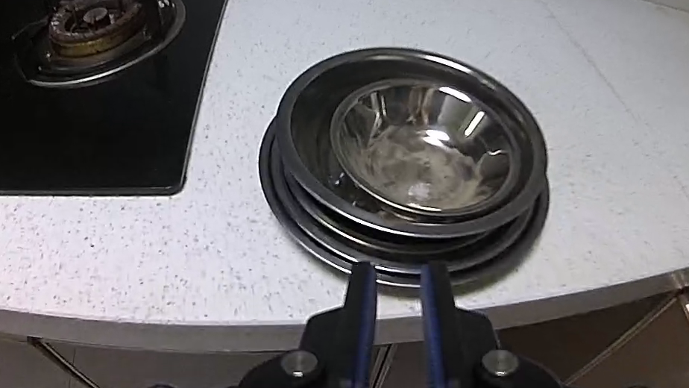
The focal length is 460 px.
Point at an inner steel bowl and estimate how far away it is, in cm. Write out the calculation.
Position in the image: (420, 145)
Edges: (330, 140), (518, 155)
Size in pixels = √((518 − 330)² + (155 − 140)²) = 189 px
True size ≈ 13.3 cm
Distance = focal length × true size ÷ size in pixels = 460 × 13.3 ÷ 189 = 32.4 cm
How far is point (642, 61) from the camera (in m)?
0.57
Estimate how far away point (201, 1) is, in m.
0.50
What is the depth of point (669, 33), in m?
0.66
